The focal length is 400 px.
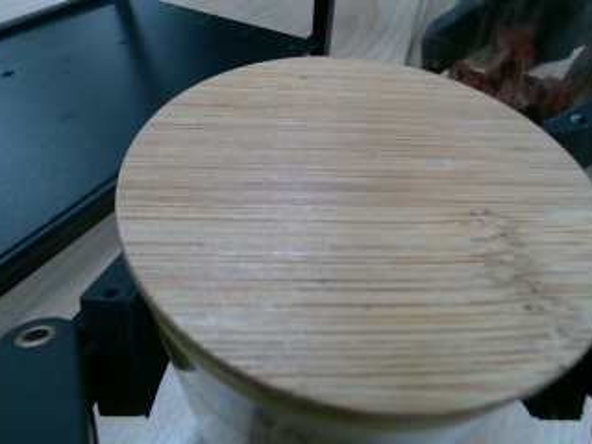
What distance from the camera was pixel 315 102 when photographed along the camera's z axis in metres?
0.075

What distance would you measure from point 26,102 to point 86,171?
0.076 metres

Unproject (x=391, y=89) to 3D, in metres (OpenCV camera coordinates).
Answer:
(0.019, -0.026, 0.080)

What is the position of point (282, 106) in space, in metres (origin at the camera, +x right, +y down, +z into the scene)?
(-0.003, -0.021, 0.074)

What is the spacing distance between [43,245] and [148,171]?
4.44 inches

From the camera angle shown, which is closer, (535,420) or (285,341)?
(285,341)

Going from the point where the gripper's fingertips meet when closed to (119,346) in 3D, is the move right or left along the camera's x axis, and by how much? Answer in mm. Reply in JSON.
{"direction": "left", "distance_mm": 37}

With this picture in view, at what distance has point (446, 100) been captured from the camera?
77 mm

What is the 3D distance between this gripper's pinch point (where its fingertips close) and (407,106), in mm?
50

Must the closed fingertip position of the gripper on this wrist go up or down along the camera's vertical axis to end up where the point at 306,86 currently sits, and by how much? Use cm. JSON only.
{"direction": "up", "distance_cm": 3.4}

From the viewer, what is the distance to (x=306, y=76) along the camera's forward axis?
0.083 metres

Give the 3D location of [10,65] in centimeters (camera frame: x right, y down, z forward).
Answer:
(-17.6, -9.7, 24.1)

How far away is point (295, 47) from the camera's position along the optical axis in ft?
0.833

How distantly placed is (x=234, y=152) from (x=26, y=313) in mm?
128

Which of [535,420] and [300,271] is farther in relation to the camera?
[535,420]

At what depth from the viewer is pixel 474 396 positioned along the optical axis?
0.038 metres

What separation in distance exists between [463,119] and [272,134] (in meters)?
0.035

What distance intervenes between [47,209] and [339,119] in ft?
0.469

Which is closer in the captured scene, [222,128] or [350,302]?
[350,302]

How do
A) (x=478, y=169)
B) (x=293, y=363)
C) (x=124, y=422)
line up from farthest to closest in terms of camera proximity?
1. (x=124, y=422)
2. (x=478, y=169)
3. (x=293, y=363)

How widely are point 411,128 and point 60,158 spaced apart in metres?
0.173

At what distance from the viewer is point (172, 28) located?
0.281 m

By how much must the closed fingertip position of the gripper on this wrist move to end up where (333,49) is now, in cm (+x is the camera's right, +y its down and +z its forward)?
(2.2, -13.6, 18.5)

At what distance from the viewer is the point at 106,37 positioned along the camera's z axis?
26.8cm

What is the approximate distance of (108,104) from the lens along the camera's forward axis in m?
0.214

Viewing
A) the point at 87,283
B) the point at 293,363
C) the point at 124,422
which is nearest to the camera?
the point at 293,363

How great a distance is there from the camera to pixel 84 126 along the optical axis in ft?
0.658
